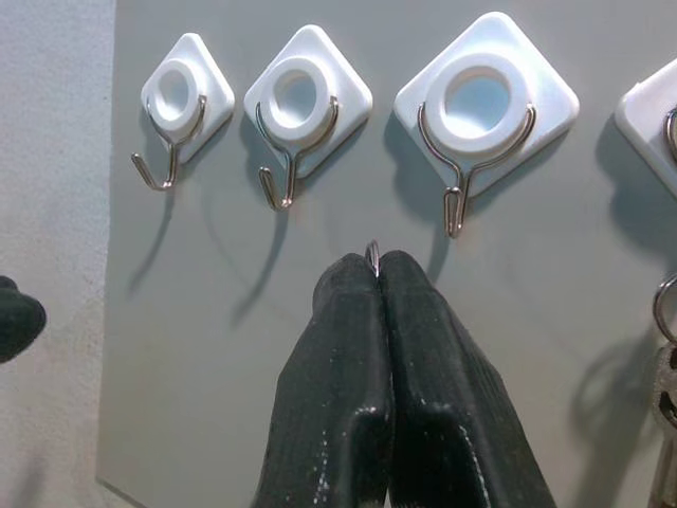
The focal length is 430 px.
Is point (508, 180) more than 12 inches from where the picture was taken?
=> No
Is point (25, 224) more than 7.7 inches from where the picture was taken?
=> Yes
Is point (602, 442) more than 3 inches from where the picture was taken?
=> Yes
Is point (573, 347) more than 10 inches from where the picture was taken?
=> No
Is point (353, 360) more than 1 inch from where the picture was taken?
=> Yes
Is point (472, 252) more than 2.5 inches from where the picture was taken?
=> Yes
